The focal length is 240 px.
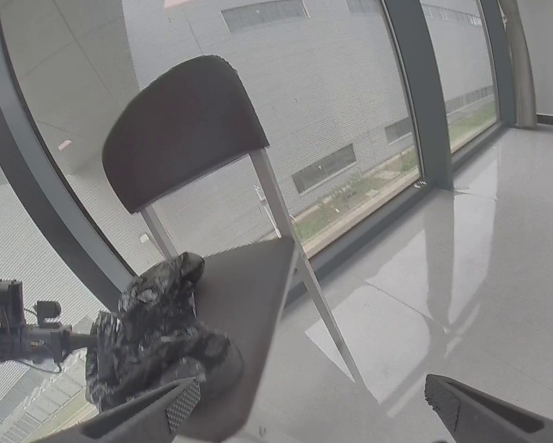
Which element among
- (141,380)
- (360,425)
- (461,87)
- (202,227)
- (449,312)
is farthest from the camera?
(461,87)

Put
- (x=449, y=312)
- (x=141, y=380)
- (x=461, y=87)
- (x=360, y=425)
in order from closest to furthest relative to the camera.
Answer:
(x=141, y=380), (x=360, y=425), (x=449, y=312), (x=461, y=87)

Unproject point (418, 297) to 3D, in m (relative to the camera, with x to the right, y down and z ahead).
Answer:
(0.470, 0.243, 0.674)

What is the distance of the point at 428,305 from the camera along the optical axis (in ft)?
2.076

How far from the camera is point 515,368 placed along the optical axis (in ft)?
1.096

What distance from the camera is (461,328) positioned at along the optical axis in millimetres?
511

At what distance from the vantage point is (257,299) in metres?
0.342

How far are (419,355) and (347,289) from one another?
0.381 m

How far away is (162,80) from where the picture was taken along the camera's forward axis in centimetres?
40.2

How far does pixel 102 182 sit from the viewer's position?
0.633 m

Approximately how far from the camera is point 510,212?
0.777 meters

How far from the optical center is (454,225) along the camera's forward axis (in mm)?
884

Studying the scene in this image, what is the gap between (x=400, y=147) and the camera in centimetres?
112.5

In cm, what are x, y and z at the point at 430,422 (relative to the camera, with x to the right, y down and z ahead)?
(34.8, 45.4, 35.3)

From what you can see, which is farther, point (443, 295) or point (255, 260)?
point (443, 295)

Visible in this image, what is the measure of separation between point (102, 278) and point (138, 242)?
0.193 meters

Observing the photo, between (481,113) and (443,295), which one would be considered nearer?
(443,295)

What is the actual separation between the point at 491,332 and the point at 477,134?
1.740m

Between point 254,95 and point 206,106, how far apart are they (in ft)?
1.519

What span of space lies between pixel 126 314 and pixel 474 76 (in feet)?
7.734

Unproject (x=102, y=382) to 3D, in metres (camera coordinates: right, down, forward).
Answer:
(-0.252, 0.208, 0.249)

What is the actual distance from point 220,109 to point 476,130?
6.616 feet
